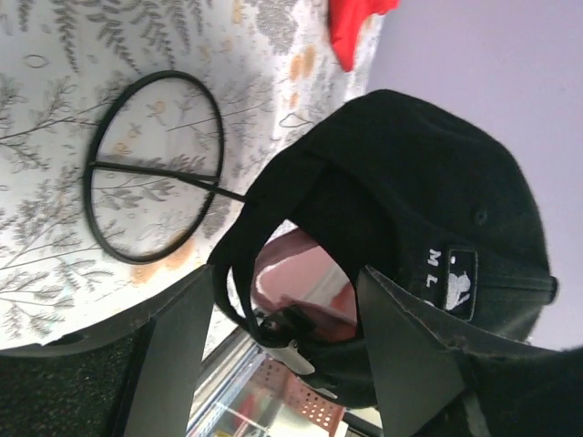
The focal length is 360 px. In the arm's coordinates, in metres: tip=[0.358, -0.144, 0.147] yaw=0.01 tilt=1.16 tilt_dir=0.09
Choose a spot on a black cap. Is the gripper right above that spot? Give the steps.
Black cap: pixel (397, 186)
Where the gripper would land: (54, 185)
Gap right in the picture ~ 0.063 m
Gap up in the picture ~ 0.007 m
Picture right, in the arm's axes = (cos(yaw), sin(yaw)) = (cos(0.01), sin(0.01)) = (1.000, 0.010)
Picture up, in the arm's axes = (-sin(yaw), cos(yaw)) = (-0.010, 1.000)
Move = gap right * picture right + gap up * picture up = 0.063 * (1.000, 0.010) + 0.007 * (-0.010, 1.000) = (0.063, 0.008) m
New position = tip + move = (0.358, -0.144) + (0.063, 0.008) = (0.421, -0.136) m
Distance to move = sqrt(0.063**2 + 0.008**2) = 0.064 m
Lined up (within 0.02 m)? 0.064 >= 0.02, so no
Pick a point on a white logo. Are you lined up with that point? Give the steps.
White logo: pixel (458, 284)
Where the gripper would land: (54, 185)
Gap right in the picture ~ 0.037 m
Gap up in the picture ~ -0.019 m
Picture right, in the arm's axes = (cos(yaw), sin(yaw)) = (cos(0.01), sin(0.01)) = (1.000, 0.010)
Picture up, in the arm's axes = (-sin(yaw), cos(yaw)) = (-0.010, 1.000)
Move = gap right * picture right + gap up * picture up = 0.037 * (1.000, 0.010) + (-0.019) * (-0.010, 1.000) = (0.037, -0.019) m
New position = tip + move = (0.358, -0.144) + (0.037, -0.019) = (0.395, -0.163) m
Distance to move = sqrt(0.037**2 + (-0.019)**2) = 0.042 m
Lined up (within 0.02 m)? 0.042 >= 0.02, so no
